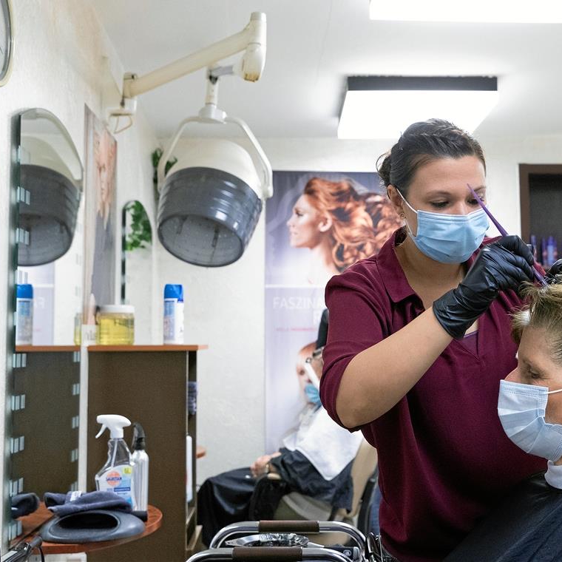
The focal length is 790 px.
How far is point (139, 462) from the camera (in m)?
2.488
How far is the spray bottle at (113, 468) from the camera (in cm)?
233.4
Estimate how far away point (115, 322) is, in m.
3.004
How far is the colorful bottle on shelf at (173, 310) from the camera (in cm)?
307.4
